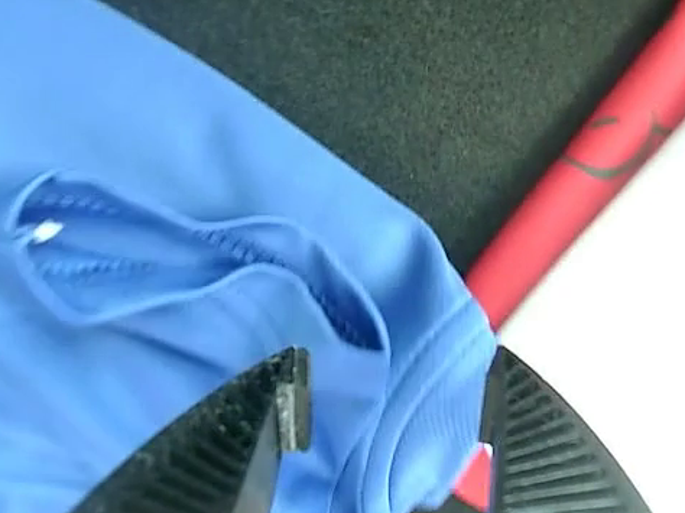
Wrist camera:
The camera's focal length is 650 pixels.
Which is closer to where the photo was taken from, point (x=562, y=447) or point (x=565, y=41)? point (x=562, y=447)
How far away does point (x=233, y=3) sit from the point where this was shot? roughly 170 mm
What depth would a depth sensor at the camera report for point (x=84, y=23)? roughly 157 mm
What depth does the camera see point (x=315, y=114) at? roughly 179 mm
Determine whether point (x=590, y=227) is positioned at a distance of less than 90 mm from the camera. no
